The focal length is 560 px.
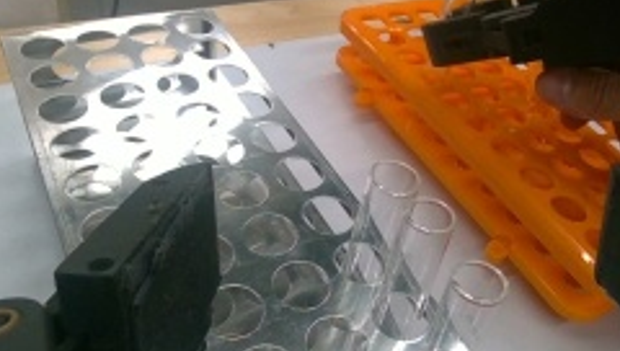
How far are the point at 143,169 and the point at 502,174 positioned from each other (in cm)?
16.7

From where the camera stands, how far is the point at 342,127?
35.9 cm

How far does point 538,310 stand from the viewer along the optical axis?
10.64 inches

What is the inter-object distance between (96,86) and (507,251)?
206 millimetres

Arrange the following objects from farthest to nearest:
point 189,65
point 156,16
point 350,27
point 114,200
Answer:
point 350,27 > point 156,16 > point 189,65 > point 114,200

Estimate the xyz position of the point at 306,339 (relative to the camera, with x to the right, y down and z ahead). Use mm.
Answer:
(-1, 49, 165)

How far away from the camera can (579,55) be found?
22.1 centimetres

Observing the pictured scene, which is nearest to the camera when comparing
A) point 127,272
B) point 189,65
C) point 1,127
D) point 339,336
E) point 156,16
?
point 127,272

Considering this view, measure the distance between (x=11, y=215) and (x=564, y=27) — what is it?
267 mm

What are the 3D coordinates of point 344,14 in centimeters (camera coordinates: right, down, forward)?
(2.4, -10.6, 37.0)

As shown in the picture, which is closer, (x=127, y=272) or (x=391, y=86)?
(x=127, y=272)

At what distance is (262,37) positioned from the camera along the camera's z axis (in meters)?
0.467

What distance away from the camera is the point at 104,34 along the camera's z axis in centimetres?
27.2

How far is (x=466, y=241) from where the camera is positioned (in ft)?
0.977

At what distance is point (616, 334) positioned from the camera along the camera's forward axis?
0.264 meters

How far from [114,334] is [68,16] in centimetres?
168.2

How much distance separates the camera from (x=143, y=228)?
0.076 metres

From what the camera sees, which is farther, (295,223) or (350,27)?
(350,27)

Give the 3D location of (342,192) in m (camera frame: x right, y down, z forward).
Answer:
(0.013, 0.006, 0.213)

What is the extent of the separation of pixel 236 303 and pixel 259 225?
3.2cm

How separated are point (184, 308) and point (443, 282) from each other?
21.4 cm

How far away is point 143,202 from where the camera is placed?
0.276 ft

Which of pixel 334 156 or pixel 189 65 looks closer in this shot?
pixel 189 65
